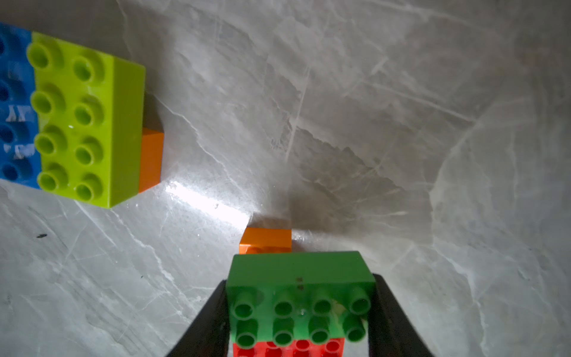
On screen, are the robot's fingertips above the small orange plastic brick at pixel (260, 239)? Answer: No.
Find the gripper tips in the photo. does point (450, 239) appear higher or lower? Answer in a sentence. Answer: Point (450, 239) is higher in the photo.
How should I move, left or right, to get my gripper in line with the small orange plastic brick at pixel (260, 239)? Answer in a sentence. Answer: Measured against the claw, the small orange plastic brick at pixel (260, 239) lies left.
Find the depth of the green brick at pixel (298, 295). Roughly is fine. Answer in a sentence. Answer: The estimated depth of the green brick at pixel (298, 295) from the camera is 8 centimeters.
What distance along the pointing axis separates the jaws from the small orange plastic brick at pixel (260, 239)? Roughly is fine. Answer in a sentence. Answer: Measured along the approach axis, the fingertips are short of the small orange plastic brick at pixel (260, 239) by 3 centimeters.
